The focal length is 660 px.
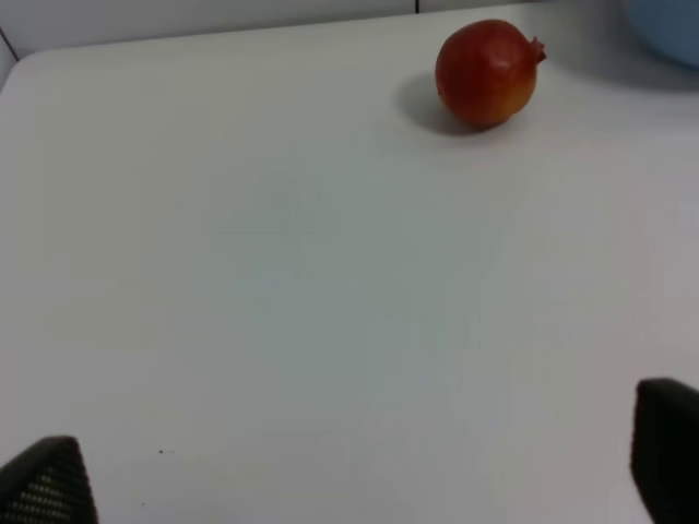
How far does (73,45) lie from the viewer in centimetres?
66.4

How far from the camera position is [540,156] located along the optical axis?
51.6cm

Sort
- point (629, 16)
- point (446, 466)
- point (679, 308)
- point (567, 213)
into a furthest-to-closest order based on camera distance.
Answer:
point (629, 16) → point (567, 213) → point (679, 308) → point (446, 466)

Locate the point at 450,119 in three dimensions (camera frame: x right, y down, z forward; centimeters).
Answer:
(7.9, -12.2, 55.3)

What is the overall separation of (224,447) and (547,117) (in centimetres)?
36.5

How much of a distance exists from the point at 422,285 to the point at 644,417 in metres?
0.325

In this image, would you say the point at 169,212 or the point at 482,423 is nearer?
the point at 482,423

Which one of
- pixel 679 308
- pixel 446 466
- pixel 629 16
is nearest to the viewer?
pixel 446 466

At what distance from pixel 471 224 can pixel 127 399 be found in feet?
0.840

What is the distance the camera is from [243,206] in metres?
0.499

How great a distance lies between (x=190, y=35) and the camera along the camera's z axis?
2.181 ft

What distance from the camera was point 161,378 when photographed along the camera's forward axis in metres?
0.406

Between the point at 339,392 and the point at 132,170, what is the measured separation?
0.876ft

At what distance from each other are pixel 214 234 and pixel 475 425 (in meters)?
0.231

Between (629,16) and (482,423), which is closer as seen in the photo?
(482,423)

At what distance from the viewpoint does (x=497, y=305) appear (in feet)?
1.398

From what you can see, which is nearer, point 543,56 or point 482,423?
point 482,423

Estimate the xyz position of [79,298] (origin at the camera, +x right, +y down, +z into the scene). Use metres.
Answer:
(-0.187, 0.022, 0.451)

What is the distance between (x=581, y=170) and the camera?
0.503m

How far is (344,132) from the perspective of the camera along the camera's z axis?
0.550 m

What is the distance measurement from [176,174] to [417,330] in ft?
0.789

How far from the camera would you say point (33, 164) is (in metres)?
0.545

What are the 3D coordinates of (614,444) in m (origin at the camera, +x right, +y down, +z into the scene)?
(0.140, 0.097, 0.362)
